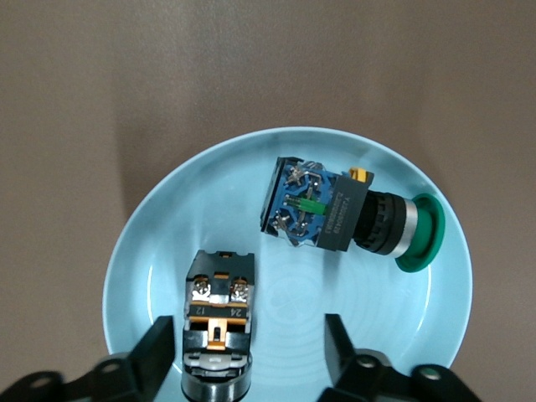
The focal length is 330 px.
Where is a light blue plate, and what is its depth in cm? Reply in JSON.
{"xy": [406, 316], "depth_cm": 18.7}
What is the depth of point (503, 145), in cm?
17.2
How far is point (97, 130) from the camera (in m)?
0.153
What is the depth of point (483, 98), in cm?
16.5
